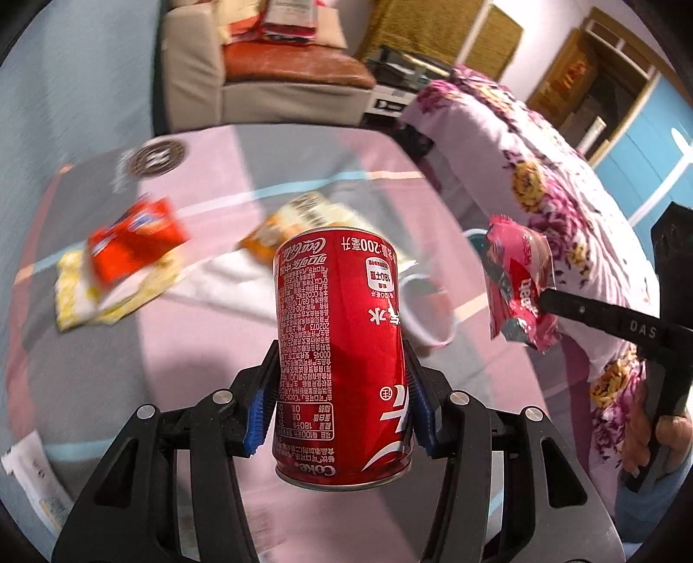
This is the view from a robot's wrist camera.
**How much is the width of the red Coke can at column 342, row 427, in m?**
0.04 metres

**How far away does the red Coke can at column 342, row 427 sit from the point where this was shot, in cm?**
7 centimetres

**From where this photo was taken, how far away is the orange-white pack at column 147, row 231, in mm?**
158 millimetres

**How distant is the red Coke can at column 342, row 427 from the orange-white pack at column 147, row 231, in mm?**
186 millimetres

